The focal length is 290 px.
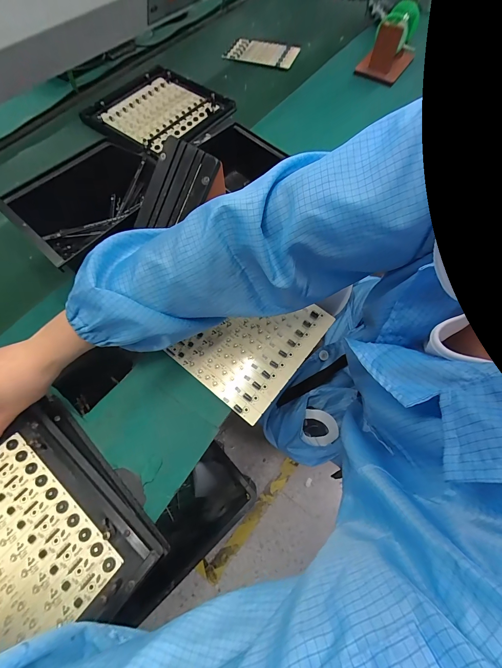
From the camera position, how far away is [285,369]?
1.333 ft

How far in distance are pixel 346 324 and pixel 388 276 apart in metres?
0.301

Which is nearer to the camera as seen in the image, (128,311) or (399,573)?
(399,573)

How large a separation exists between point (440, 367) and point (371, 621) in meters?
0.154

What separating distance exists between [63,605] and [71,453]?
13.9 centimetres

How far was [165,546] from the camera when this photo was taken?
1.048 feet

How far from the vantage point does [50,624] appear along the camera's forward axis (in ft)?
0.897

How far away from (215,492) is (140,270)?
0.869m

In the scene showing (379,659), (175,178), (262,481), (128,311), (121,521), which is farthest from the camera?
(262,481)

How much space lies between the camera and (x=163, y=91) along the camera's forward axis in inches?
26.63

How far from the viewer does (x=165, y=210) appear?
347 millimetres

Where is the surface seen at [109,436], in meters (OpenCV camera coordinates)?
(-0.178, 0.130, 0.365)

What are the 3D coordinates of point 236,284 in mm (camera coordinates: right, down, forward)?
(-15, -52, 303)

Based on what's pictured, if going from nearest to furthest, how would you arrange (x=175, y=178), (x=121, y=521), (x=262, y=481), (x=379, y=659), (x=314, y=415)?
(x=379, y=659) → (x=121, y=521) → (x=175, y=178) → (x=314, y=415) → (x=262, y=481)

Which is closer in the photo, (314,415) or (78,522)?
(78,522)

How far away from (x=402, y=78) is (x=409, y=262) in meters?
0.717

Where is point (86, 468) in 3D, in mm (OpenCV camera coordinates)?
(-189, 156, 334)

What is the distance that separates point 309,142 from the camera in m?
0.643

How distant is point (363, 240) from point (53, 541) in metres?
0.426

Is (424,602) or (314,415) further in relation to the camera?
(314,415)

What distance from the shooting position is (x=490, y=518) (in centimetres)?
16.3

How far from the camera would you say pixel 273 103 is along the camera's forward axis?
73.6 centimetres

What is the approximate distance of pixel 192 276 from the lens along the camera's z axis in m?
0.273
